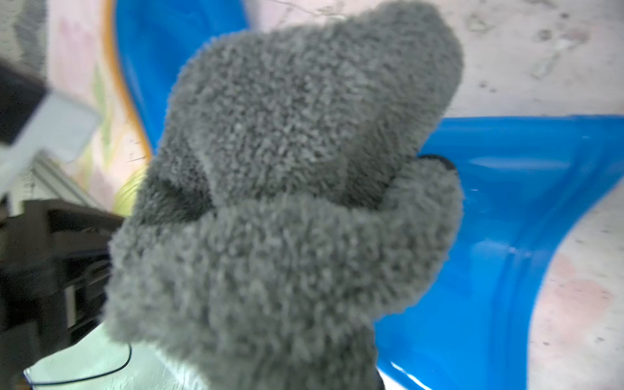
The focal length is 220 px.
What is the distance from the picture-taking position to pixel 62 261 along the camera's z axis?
120 mm

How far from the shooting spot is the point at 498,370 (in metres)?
0.139

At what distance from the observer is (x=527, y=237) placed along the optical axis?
12.6cm

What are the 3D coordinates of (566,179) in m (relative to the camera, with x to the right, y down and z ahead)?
(0.139, -0.007, 0.117)

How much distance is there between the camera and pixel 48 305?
12.4cm

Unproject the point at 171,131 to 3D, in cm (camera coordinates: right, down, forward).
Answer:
(-3.8, -1.6, 6.1)

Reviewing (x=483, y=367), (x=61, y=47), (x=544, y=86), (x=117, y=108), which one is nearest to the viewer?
(x=544, y=86)

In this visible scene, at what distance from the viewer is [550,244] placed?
0.122 meters

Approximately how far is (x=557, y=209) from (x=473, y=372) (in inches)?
4.26

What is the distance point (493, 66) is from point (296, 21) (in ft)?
0.449

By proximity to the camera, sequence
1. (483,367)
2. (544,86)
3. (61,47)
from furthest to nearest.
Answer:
(61,47), (483,367), (544,86)

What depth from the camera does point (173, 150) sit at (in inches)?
2.41

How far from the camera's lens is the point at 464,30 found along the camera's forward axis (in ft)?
0.430

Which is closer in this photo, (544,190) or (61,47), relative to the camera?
(544,190)

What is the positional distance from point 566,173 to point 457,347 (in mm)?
117

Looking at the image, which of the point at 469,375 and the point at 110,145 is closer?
the point at 469,375

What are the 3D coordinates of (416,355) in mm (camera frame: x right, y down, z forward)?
(77, 108, 156)

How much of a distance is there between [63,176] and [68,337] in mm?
360

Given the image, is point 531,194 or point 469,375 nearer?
point 531,194

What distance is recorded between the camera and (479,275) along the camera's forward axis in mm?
137

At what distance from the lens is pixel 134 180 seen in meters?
0.280

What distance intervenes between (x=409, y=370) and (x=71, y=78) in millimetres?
532

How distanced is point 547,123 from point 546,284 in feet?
0.283
